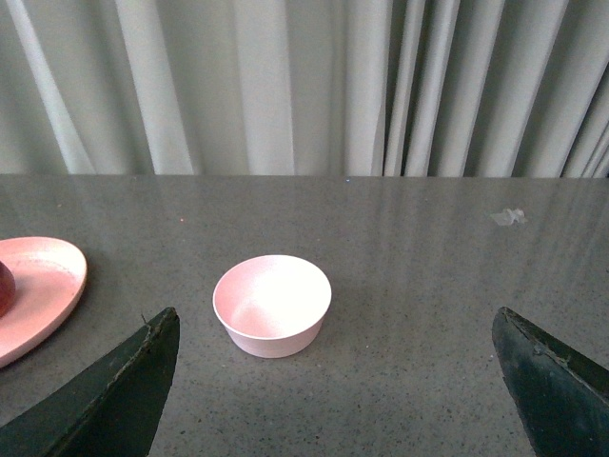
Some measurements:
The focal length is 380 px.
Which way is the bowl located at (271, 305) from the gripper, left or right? left
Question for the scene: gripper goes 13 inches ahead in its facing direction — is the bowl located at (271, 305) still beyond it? no
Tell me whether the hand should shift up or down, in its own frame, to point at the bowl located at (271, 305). down
